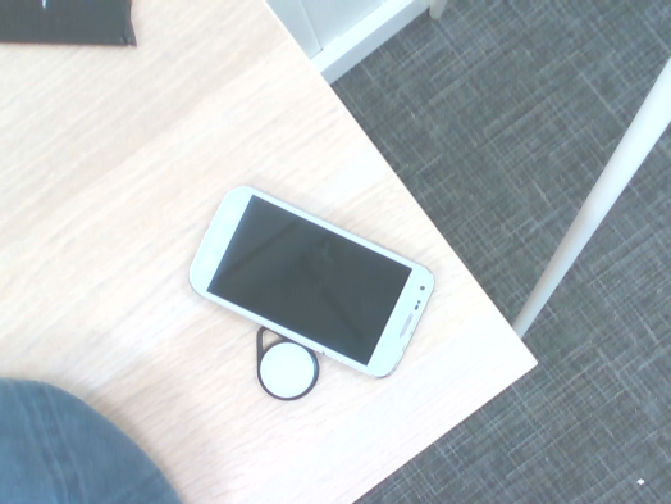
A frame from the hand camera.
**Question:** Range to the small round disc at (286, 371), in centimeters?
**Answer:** About 44.3 centimeters.

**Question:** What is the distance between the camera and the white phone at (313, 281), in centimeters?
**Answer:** Its depth is about 43.9 centimeters.

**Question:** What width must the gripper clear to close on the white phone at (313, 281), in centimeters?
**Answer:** Around 6.8 centimeters across.

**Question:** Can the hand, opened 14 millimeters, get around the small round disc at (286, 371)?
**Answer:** no

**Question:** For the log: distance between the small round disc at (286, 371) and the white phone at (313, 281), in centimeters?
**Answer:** About 5.4 centimeters.

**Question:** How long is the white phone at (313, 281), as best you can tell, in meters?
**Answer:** I'd say 0.131 meters.

